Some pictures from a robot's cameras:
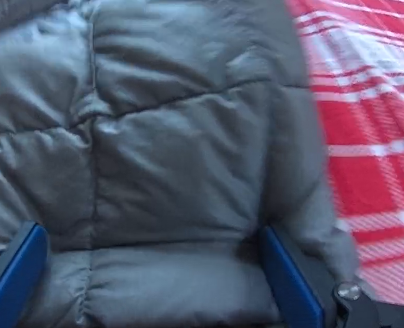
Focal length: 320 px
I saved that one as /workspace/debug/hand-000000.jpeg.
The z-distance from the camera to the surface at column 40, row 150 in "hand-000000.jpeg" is 0.116 metres.
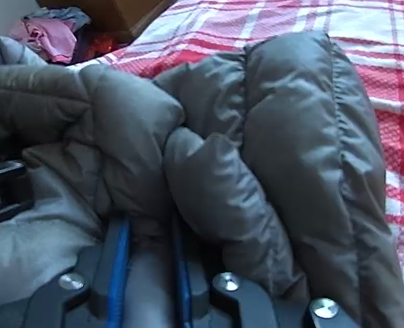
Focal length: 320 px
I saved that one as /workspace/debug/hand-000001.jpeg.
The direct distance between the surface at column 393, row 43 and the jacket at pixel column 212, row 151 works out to 0.148 metres.
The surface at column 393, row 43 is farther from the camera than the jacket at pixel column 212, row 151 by 0.060 metres.
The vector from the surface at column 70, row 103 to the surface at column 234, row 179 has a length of 0.071 metres.
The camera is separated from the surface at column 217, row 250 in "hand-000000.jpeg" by 0.113 metres.
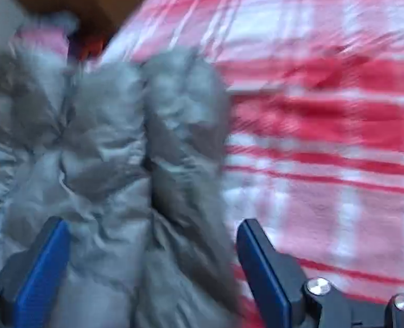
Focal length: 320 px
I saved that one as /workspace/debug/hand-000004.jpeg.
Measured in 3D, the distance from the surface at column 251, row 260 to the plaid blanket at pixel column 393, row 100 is 0.139 metres.
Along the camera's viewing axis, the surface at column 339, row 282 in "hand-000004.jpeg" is 0.135 metres out.
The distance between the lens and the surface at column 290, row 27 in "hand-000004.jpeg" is 0.228 metres.
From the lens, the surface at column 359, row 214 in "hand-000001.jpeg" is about 0.092 metres away.
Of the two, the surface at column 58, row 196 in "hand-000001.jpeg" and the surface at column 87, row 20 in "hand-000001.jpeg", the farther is the surface at column 87, row 20 in "hand-000001.jpeg".
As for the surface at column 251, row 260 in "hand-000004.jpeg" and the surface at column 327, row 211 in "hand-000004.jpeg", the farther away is the surface at column 327, row 211 in "hand-000004.jpeg".
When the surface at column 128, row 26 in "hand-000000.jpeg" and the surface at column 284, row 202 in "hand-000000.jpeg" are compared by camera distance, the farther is the surface at column 128, row 26 in "hand-000000.jpeg".
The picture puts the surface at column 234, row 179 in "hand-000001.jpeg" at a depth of 0.097 metres.
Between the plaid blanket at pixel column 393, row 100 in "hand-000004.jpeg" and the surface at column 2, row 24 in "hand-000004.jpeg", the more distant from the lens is the surface at column 2, row 24 in "hand-000004.jpeg".
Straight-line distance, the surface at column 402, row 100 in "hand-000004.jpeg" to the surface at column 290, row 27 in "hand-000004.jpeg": 0.108 metres.
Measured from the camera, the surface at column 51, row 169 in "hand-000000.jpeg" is 0.115 metres away.
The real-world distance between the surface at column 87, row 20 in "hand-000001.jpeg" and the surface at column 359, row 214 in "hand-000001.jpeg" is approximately 1.481 metres.
